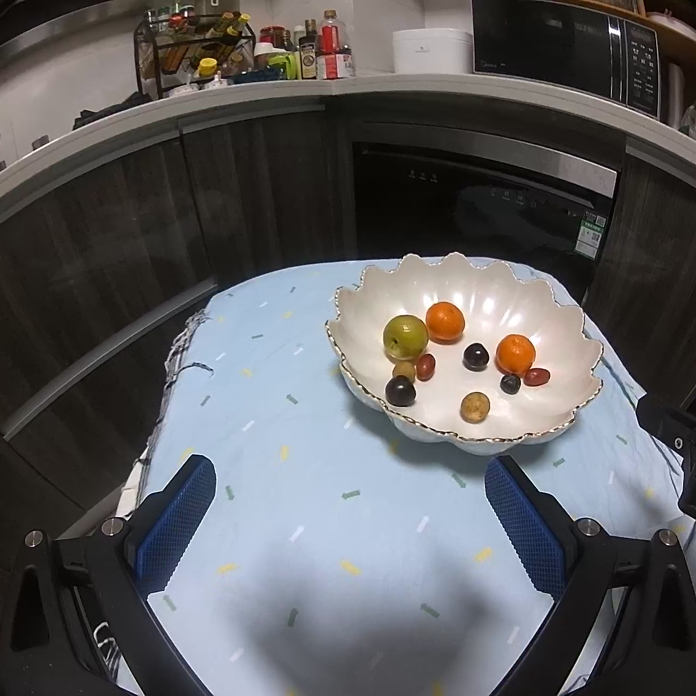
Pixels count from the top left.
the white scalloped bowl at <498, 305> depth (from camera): 38 centimeters
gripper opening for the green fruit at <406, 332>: 5 centimeters
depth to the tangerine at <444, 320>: 35 centimeters
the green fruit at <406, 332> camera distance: 32 centimeters
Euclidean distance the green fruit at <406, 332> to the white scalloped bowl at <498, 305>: 15 centimeters
